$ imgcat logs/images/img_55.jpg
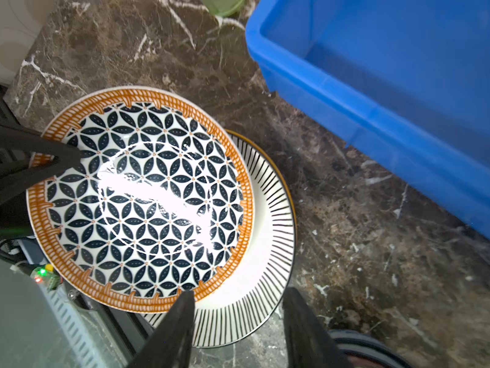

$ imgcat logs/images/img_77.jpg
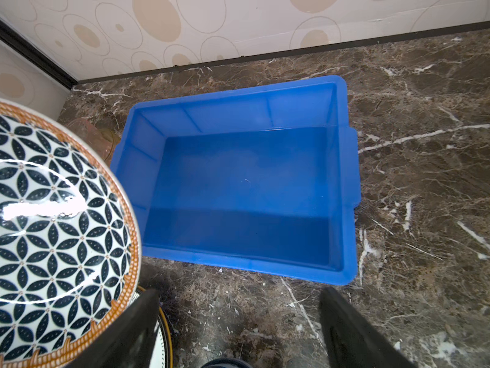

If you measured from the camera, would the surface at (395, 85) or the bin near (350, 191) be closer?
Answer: the bin near (350, 191)
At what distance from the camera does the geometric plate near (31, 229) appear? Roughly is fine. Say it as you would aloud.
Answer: seventeen centimetres
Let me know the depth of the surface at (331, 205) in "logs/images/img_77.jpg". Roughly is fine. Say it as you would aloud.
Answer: thirty-one centimetres
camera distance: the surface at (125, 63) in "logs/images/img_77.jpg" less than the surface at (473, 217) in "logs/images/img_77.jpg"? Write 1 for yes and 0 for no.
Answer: 0
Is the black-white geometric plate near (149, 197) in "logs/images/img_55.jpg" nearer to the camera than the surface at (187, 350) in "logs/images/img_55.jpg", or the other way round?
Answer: the surface at (187, 350) in "logs/images/img_55.jpg"
